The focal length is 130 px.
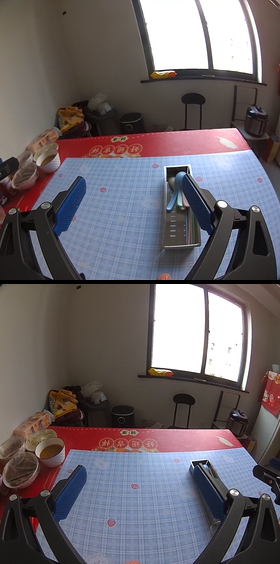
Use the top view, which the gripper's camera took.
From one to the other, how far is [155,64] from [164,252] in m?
1.503

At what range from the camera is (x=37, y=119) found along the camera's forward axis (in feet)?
2.778

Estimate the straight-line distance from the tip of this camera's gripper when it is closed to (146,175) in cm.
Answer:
37.6

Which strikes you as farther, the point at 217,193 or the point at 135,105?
the point at 135,105

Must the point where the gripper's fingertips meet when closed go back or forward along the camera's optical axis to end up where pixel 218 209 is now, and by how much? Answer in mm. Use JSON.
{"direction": "back", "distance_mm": 64}

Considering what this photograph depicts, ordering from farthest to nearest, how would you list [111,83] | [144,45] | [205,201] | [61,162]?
[111,83] > [144,45] > [61,162] > [205,201]

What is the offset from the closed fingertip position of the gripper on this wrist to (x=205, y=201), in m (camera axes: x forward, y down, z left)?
(-0.054, 0.001, -0.050)

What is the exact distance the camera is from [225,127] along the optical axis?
137.4cm

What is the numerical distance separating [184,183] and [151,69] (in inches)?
54.27

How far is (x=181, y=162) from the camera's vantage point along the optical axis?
519mm

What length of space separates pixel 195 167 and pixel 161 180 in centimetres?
14.5

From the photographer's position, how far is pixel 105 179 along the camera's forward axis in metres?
0.501

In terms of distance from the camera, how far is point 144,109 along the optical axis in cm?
140.9

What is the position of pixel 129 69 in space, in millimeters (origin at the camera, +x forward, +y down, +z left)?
(1209, -718, 97)

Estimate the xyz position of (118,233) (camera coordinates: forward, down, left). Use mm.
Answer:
(310, 266, 58)

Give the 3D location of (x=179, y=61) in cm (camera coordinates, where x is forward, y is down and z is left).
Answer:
(121.0, -84.1, -43.7)

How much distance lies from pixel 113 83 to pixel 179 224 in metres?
1.356

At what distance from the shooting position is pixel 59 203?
7.0cm

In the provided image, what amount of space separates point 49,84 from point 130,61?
2.670 ft

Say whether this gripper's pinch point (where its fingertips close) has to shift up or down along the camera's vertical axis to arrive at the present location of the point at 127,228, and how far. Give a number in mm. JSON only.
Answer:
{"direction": "down", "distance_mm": 216}

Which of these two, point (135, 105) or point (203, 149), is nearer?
point (203, 149)

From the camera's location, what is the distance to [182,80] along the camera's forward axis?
1187 millimetres

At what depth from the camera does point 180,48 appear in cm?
112.5

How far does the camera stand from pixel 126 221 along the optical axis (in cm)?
34.3

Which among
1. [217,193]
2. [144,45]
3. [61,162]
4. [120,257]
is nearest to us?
[120,257]

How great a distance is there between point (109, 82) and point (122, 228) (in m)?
1.337
